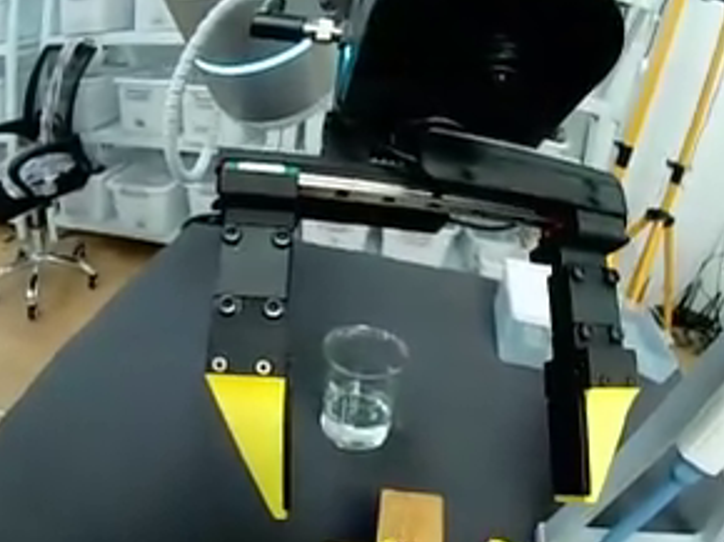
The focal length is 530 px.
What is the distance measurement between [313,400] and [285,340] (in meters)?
0.344

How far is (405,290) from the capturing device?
0.653m

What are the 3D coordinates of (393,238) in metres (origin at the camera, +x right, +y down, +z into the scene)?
(0.116, -0.124, 1.996)

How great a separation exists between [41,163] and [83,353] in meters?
1.533

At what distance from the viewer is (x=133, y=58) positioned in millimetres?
2207

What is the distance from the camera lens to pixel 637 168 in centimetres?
208.8

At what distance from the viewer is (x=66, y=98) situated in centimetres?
163.3

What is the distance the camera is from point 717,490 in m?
0.388

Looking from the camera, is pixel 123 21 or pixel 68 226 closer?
pixel 123 21

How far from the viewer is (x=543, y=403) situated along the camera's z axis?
489 millimetres

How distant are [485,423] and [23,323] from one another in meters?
1.878

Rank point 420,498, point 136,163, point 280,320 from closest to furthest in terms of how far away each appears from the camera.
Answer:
point 280,320
point 420,498
point 136,163

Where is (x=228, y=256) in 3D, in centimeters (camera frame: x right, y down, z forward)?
(-3.7, -0.5, 14.2)

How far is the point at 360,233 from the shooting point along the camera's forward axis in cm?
205.7

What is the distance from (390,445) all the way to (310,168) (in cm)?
31.7

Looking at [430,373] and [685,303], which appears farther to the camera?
[685,303]

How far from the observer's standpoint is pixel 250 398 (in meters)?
0.123
